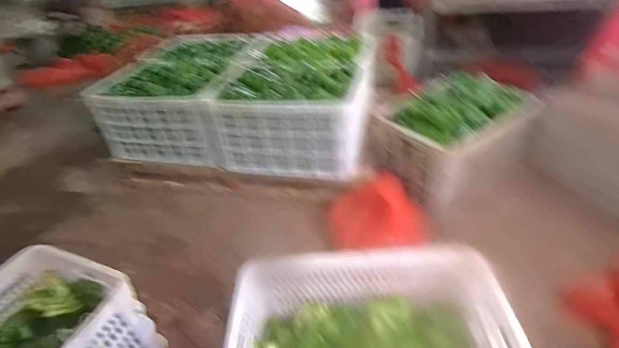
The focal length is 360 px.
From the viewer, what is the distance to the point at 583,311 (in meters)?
0.869

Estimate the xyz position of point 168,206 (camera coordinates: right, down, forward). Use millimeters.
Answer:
(-558, 126, 1433)

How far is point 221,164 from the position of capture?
136.5cm

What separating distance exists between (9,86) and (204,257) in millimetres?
1777

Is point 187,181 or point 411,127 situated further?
point 187,181

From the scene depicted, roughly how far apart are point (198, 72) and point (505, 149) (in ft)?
4.003

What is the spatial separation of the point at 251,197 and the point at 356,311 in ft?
2.488

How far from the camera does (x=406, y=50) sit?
6.643 feet

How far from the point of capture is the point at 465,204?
1.169 m

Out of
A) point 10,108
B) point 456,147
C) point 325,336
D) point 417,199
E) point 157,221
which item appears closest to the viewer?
point 325,336

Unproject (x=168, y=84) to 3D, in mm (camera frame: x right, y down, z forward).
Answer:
(-521, -331, 1341)

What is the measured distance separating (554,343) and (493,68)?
4.946ft

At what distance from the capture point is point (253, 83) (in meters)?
1.342

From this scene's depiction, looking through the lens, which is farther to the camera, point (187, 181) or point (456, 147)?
point (187, 181)

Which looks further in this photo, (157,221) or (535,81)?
(535,81)

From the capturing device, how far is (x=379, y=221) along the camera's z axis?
1249mm

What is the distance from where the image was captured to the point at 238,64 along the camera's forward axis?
4.640 ft

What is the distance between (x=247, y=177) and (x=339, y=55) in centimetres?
60.0

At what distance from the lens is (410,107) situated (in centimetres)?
123.8

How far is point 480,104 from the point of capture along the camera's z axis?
1.254 m

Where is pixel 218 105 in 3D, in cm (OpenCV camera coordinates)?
(-31.4, -23.5, 125.3)

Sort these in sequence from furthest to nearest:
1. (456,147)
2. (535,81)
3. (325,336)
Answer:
(535,81) → (456,147) → (325,336)

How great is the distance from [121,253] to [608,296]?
150.0 cm
